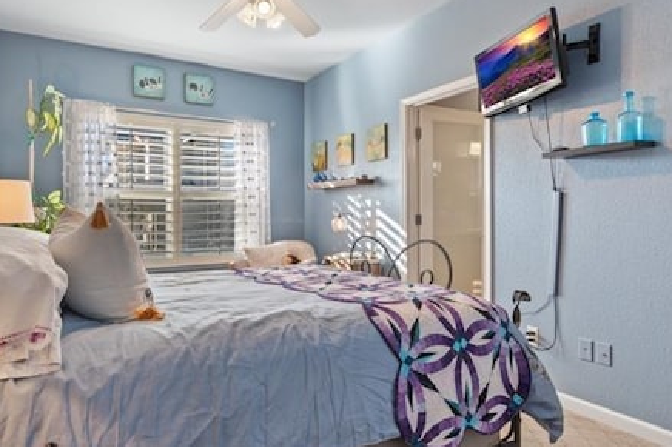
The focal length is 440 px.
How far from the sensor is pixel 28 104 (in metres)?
3.66

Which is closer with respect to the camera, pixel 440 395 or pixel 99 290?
pixel 99 290

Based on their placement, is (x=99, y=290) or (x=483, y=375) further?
(x=483, y=375)

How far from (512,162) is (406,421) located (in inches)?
81.4

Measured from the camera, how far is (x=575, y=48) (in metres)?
2.61

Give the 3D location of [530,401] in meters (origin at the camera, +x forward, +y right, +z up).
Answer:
(1.84, 0.78, -0.72)

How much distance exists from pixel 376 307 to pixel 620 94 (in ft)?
6.20

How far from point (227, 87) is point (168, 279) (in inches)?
116

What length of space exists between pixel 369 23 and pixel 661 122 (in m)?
2.34

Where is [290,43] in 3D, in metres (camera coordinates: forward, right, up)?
(4.13, -0.44, 1.70)

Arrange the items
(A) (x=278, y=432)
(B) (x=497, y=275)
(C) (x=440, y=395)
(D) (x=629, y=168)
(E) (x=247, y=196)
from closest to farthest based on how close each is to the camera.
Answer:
(A) (x=278, y=432) < (C) (x=440, y=395) < (D) (x=629, y=168) < (B) (x=497, y=275) < (E) (x=247, y=196)

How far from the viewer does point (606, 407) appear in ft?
8.34

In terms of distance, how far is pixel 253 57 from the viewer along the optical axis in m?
4.46

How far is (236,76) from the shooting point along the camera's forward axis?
4.77 meters

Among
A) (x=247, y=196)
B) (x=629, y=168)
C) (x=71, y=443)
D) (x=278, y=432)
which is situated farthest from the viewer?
(x=247, y=196)

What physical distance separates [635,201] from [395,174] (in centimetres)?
195

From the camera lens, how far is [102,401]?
1.06 meters

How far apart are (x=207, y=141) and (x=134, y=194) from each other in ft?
3.09

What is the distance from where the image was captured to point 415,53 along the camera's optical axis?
12.5 ft

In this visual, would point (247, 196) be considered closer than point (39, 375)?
No

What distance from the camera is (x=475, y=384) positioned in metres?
1.67

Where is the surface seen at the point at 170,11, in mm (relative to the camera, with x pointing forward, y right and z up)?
(3397, -1325, 1685)

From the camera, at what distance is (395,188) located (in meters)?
4.04
